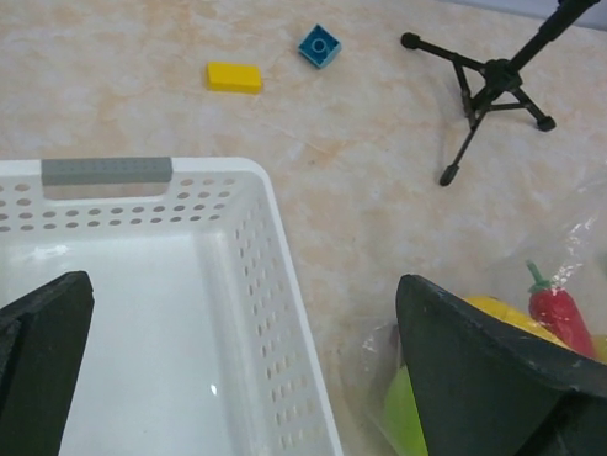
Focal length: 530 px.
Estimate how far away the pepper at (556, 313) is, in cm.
32.6
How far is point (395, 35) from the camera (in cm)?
61.6
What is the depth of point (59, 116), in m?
0.435
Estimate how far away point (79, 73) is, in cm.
46.2
